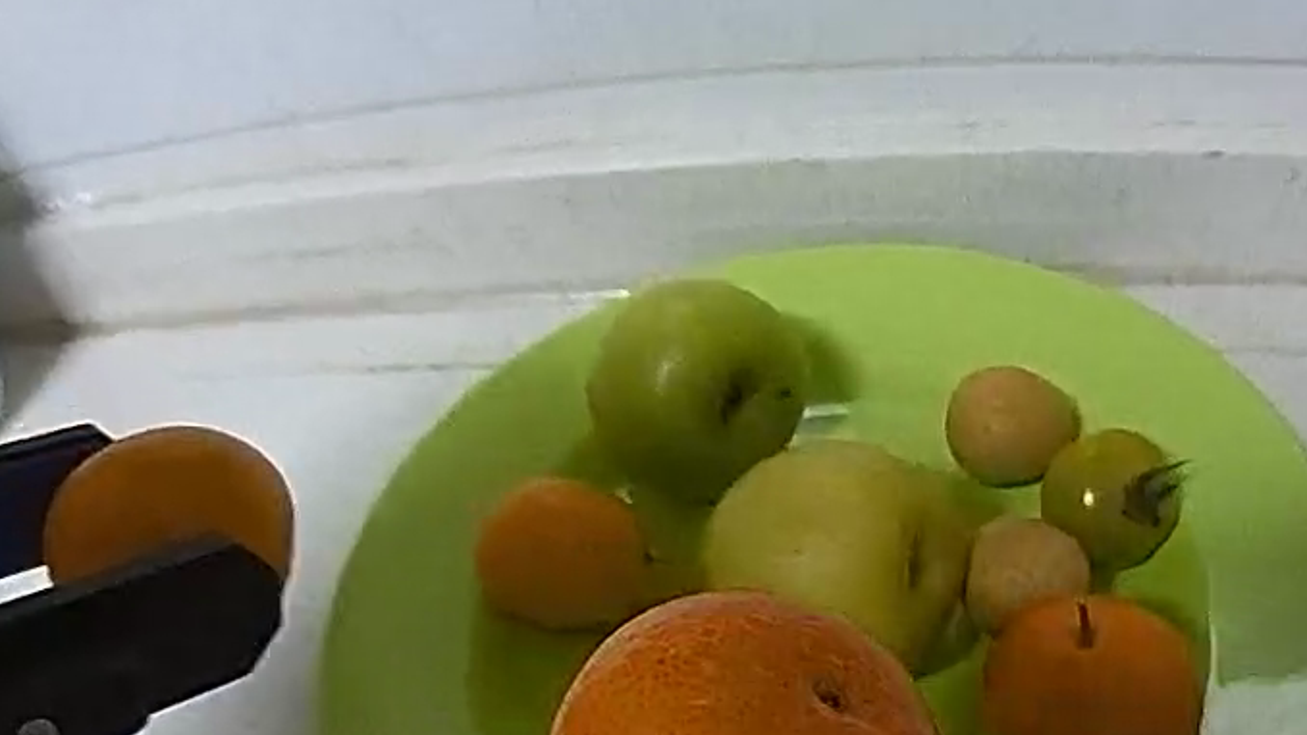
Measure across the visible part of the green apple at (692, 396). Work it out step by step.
Actual span ~ 5.0 cm
Endpoints: (652, 491), (740, 287)
Span in the image = sqrt((740 - 652)**2 + (491 - 287)**2) = 222 px
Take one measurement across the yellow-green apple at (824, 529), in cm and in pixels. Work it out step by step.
Actual span ~ 4.9 cm
Endpoints: (729, 490), (962, 588)
Span in the image = sqrt((962 - 729)**2 + (588 - 490)**2) = 253 px
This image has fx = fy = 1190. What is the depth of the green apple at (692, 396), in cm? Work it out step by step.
Depth = focal length * actual span / span in the image = 1190 * 5.0 / 222 = 26.8 cm
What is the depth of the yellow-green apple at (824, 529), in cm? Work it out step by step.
Depth = focal length * actual span / span in the image = 1190 * 4.9 / 253 = 23.0 cm
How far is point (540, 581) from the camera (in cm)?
24.6
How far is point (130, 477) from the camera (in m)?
0.142
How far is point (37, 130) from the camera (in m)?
0.348
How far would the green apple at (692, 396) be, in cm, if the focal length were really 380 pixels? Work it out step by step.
Depth = focal length * actual span / span in the image = 380 * 5.0 / 222 = 8.6 cm
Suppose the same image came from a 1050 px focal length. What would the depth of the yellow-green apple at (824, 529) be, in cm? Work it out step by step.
Depth = focal length * actual span / span in the image = 1050 * 4.9 / 253 = 20.3 cm
